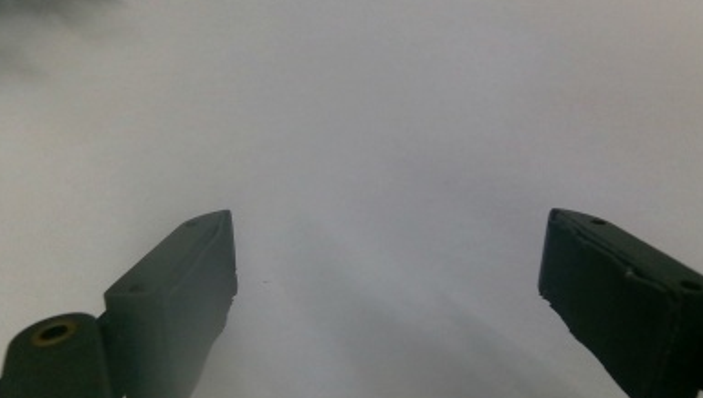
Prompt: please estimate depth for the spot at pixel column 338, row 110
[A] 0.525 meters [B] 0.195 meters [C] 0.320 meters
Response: B

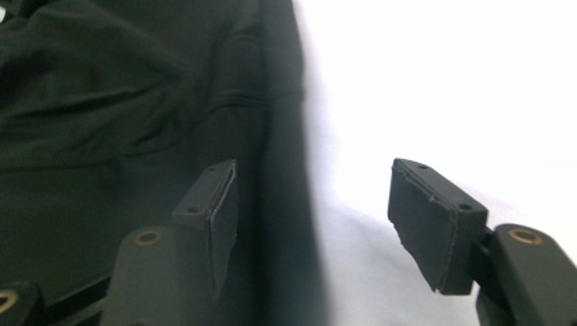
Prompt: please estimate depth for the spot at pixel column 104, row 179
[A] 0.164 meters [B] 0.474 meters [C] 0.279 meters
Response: A

